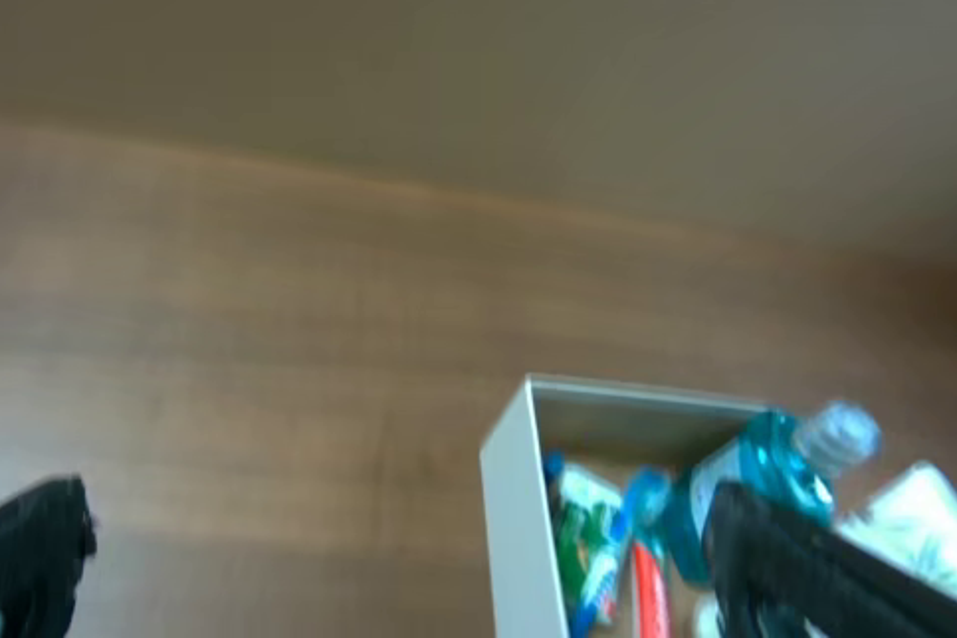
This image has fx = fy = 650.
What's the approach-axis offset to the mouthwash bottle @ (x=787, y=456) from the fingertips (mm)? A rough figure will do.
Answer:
Still 219 mm.
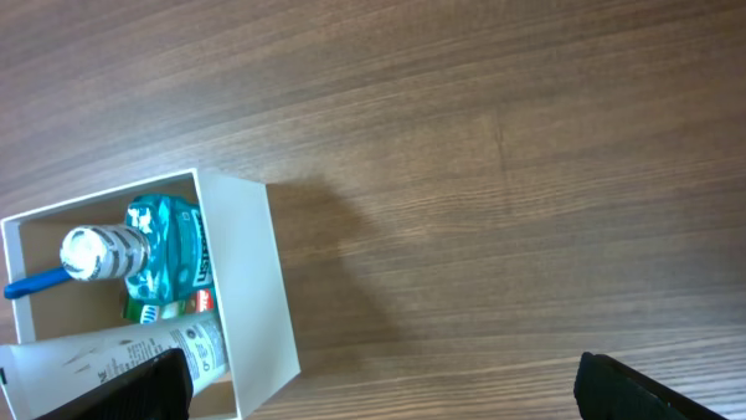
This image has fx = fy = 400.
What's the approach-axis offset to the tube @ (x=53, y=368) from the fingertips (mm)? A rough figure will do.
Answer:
Still 81 mm.
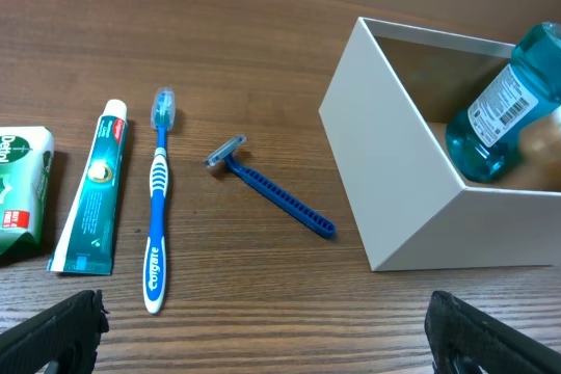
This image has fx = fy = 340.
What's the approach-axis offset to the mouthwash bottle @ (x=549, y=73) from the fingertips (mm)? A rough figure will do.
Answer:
Still 206 mm.
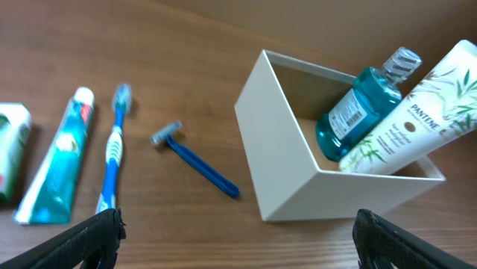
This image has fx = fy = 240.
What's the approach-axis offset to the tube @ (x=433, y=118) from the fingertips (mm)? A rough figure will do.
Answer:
Still 154 mm.
